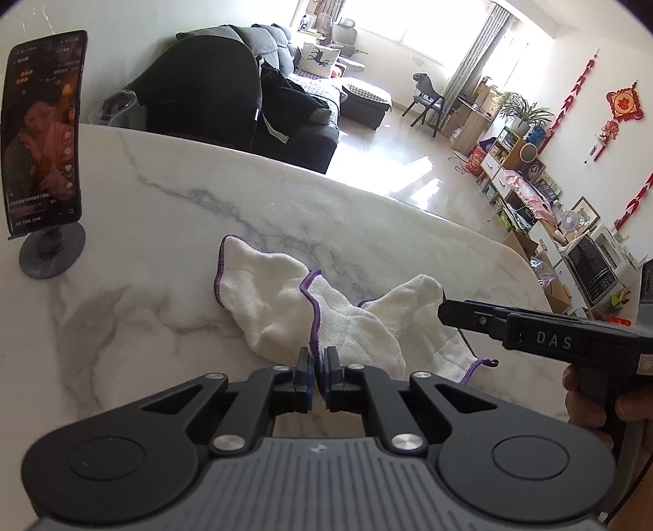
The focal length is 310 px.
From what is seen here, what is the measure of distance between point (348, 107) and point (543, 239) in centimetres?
225.1

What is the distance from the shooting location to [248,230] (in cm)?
32.0

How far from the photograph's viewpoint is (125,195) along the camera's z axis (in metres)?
0.293

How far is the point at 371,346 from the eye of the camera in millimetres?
180

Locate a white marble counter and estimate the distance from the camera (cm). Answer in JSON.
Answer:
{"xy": [171, 228], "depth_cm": 28.7}

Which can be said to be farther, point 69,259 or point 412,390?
point 69,259

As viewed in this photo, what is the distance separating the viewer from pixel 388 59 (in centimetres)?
361.7

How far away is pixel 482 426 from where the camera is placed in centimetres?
5.9

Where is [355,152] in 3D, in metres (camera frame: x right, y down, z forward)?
(0.316, -1.080, 2.383)

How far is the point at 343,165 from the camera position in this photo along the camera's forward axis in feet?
7.035

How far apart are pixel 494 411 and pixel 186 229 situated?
0.306m

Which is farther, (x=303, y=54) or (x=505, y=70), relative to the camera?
(x=505, y=70)

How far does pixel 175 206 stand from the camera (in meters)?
0.307

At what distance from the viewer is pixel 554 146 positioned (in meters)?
2.161

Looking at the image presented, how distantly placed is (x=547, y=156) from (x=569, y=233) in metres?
1.054

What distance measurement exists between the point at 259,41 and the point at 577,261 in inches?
103.16

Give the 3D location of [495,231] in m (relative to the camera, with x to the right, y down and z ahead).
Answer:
(1.630, -0.456, 2.425)

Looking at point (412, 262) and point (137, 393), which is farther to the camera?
point (412, 262)
